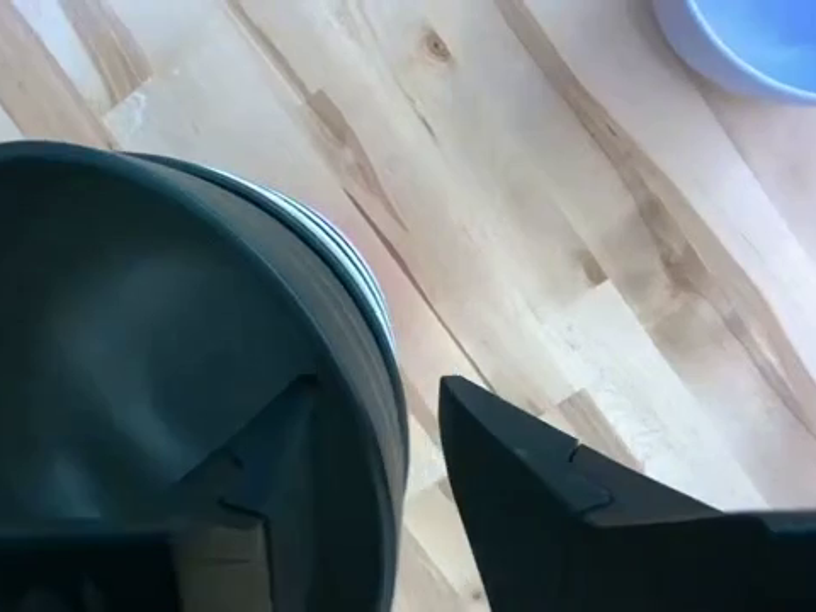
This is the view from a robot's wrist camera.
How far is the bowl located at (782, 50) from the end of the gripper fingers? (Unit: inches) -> 11.5 inches.
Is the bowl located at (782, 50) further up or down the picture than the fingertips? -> Up.
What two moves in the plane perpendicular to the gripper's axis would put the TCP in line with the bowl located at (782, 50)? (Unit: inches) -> 8.0 inches right, then 3.1 inches up.
